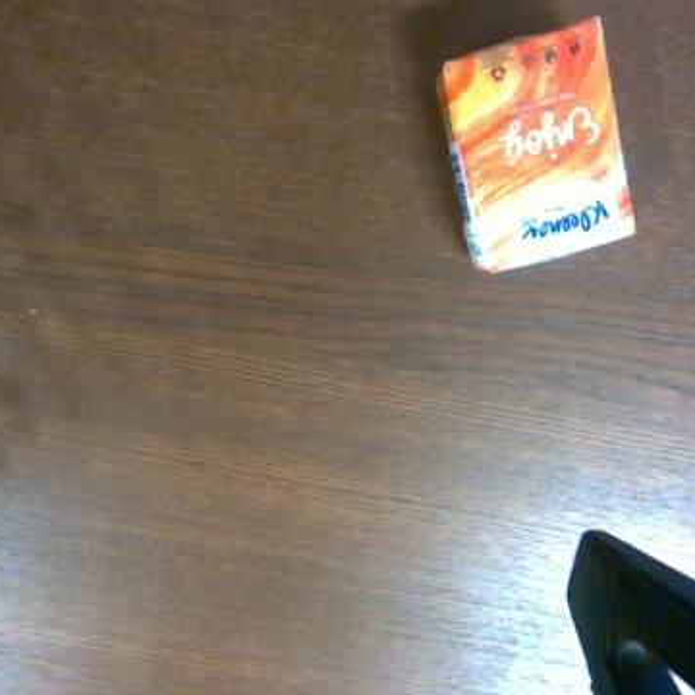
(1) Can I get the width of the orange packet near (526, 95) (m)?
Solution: 0.055m
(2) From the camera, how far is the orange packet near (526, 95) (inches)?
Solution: 8.3in.
